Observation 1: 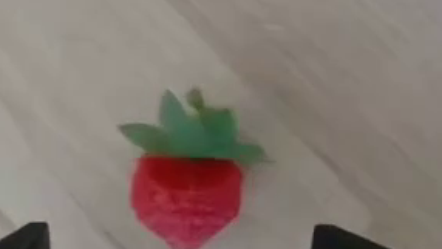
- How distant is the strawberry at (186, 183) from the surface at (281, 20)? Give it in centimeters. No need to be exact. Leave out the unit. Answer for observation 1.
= 5
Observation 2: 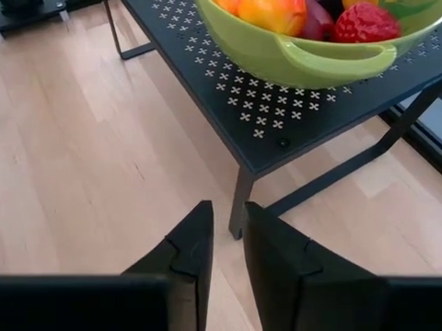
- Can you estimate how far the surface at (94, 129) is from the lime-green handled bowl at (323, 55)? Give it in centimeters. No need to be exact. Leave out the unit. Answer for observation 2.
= 32
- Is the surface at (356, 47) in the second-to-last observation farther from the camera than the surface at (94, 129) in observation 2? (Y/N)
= N
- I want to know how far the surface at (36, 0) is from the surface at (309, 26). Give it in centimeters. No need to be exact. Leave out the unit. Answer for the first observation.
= 9
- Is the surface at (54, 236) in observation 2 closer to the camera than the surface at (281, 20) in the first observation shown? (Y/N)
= N
